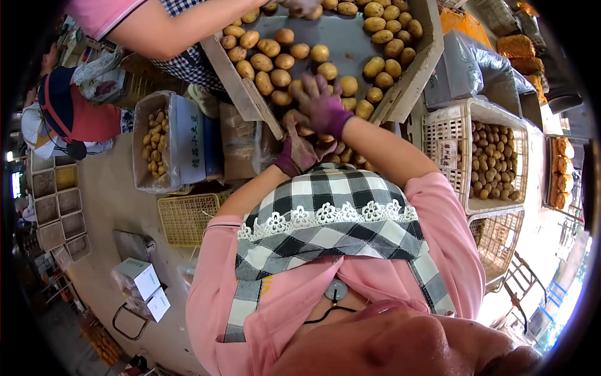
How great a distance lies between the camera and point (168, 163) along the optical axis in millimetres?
616

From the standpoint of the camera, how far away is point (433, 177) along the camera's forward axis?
26.3 centimetres

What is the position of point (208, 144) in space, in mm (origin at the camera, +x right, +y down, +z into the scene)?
(-477, -225, 898)

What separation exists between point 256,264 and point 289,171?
0.245m

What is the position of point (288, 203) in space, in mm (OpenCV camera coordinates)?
(-16, 19, 238)

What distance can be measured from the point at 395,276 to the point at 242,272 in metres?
0.155

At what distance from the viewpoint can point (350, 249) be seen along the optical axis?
0.176 metres

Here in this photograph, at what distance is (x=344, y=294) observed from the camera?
162mm

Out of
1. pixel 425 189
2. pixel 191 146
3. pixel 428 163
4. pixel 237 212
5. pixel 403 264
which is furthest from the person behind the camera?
pixel 191 146

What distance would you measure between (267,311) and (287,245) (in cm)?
7.4

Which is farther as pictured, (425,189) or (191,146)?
(191,146)

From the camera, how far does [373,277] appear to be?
15.9 centimetres

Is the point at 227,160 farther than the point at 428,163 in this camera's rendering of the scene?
Yes

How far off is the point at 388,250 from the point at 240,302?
160 mm

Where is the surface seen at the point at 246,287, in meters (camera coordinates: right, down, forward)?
(-0.056, 0.102, 0.175)

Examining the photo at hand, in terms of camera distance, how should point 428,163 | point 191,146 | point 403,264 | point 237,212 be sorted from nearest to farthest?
1. point 403,264
2. point 428,163
3. point 237,212
4. point 191,146

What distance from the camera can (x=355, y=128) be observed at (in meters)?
0.329

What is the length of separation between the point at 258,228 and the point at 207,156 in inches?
33.53

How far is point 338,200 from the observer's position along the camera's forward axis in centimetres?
23.8

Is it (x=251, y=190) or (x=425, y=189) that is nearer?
(x=425, y=189)

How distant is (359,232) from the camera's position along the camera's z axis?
0.194 m

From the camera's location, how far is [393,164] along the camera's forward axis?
11.74 inches

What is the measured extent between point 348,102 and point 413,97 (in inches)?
6.38
